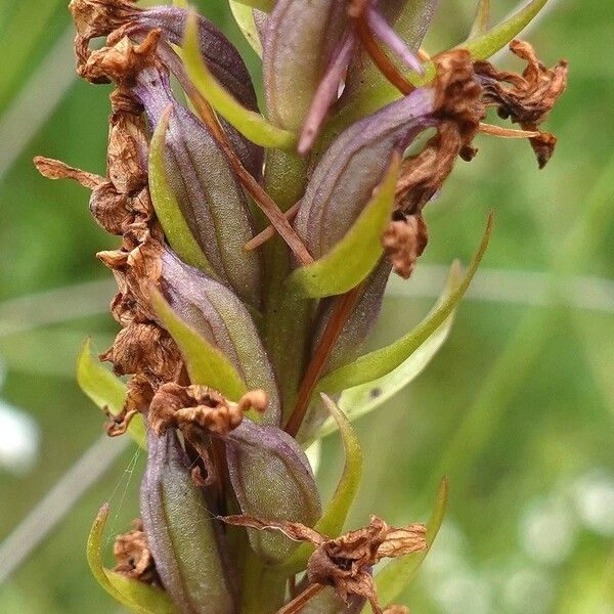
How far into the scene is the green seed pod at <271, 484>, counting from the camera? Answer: Close to 8.8 centimetres.
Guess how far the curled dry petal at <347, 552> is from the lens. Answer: Estimated at 8.7 centimetres.
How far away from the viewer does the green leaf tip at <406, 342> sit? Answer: Around 8.8 centimetres.
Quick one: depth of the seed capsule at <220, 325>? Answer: Roughly 8.7 centimetres from the viewpoint.
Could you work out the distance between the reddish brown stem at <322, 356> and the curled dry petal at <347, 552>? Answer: About 1.1 centimetres.
